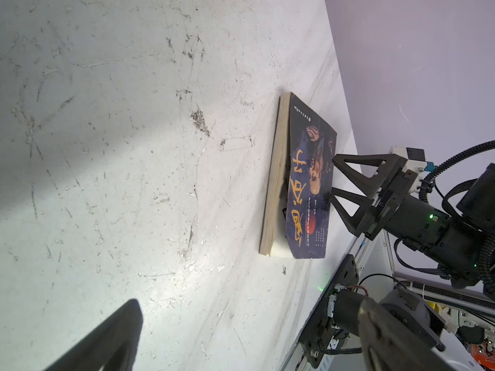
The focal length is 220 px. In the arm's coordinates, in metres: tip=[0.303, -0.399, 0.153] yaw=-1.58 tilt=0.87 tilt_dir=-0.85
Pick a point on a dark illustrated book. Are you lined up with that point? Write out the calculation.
Dark illustrated book: pixel (310, 186)
Where the gripper would land if lowered vertically: (151, 259)
Offset right in the image ≈ 0.220 m
Offset up in the image ≈ 0.070 m
Image right, in the arm's axes = (cos(yaw), sin(yaw)) = (cos(-1.58), sin(-1.58)) = (-0.009, -1.000)
Image up, in the arm's axes = (-sin(yaw), cos(yaw)) = (1.000, -0.009)
Move = offset right × image right + offset up × image up = 0.220 × (-0.009, -1.000) + 0.070 × (1.000, -0.009) = (0.068, -0.221) m
Target = tip + move = (0.303, -0.399) + (0.068, -0.221) = (0.371, -0.620) m
Length of the move = √(0.068² + (-0.221)²) = 0.231 m
Lined up (within 0.02 m)? 0.231 ≥ 0.02, so no
